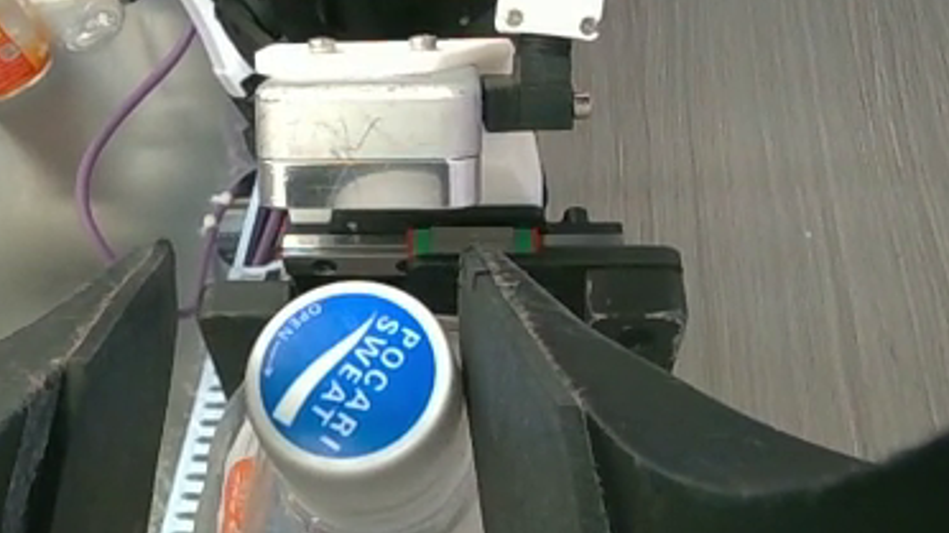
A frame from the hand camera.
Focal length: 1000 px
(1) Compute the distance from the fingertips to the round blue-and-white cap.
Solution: 0.8 in
